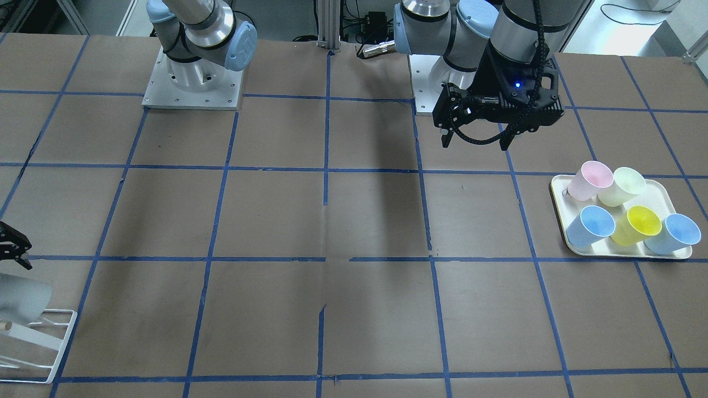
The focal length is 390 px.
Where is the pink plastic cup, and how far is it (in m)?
(592, 176), 0.943 m
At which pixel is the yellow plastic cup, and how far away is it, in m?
(639, 223), 0.884 m
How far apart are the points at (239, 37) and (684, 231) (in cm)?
109.2
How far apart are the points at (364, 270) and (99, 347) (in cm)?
53.6
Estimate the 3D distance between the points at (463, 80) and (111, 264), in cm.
96.9
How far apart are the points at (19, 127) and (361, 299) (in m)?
0.976
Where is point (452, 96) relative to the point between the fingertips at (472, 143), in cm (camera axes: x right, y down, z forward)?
-5.5, -4.8, -9.2
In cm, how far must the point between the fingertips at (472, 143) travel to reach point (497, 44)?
18.1
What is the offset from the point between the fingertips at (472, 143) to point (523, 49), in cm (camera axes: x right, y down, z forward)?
0.3, -7.7, -17.5
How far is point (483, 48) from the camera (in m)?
0.967
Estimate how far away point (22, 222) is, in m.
0.863
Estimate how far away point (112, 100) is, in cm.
104.8
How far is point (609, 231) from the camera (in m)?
0.849
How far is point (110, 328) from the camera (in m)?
0.760
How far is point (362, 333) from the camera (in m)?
0.778
